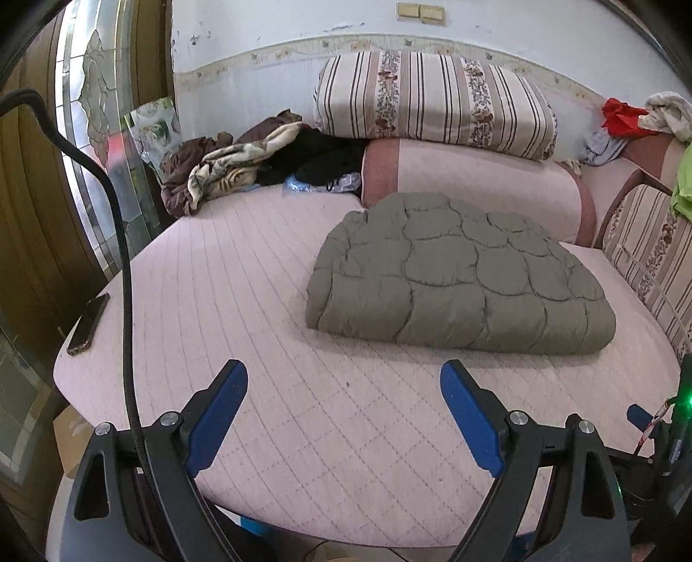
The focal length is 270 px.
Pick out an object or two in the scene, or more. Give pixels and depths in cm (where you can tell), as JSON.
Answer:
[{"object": "grey quilted coat", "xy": [459, 276], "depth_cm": 29.8}, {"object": "phone", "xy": [88, 319]}, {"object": "black cable", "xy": [125, 268]}, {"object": "pink bed cover", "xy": [242, 268], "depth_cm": 47.7}]

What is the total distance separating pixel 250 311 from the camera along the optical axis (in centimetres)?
39.1

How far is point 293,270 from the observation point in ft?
1.545

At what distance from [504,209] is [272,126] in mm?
793

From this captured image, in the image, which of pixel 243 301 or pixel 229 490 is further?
pixel 243 301

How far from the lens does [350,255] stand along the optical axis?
354mm

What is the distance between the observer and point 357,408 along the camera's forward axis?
27.2cm

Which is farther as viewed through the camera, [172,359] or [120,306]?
[120,306]

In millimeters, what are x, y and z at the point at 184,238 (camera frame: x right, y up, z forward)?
(-407, 130, 582)

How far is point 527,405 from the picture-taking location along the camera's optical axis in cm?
24.9

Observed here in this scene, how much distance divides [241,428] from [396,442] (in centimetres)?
16.8

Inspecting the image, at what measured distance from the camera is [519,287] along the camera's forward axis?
29.0cm

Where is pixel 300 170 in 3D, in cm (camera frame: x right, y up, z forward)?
(-13.3, 36.6, 74.8)

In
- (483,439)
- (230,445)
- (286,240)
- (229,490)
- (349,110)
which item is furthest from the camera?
(349,110)

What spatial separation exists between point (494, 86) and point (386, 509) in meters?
0.985

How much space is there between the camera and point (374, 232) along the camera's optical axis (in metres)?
0.402

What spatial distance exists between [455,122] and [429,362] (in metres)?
0.657

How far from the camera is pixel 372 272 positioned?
320 millimetres
